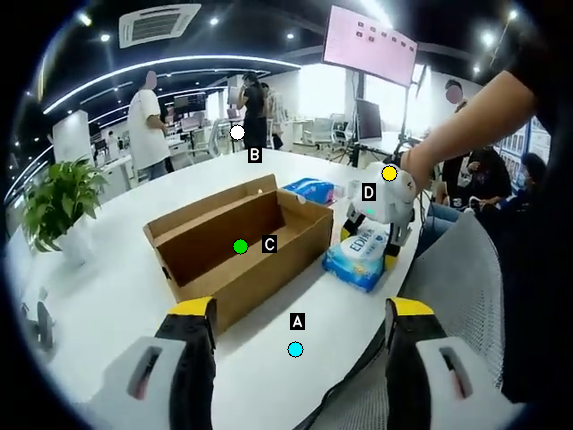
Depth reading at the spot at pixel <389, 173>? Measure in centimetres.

19.7

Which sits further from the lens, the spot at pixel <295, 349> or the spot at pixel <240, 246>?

spot at pixel <240, 246>

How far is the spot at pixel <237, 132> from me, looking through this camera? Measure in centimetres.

364.6

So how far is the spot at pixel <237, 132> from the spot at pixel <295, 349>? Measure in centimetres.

419.4

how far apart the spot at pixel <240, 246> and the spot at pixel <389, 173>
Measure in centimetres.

31.7

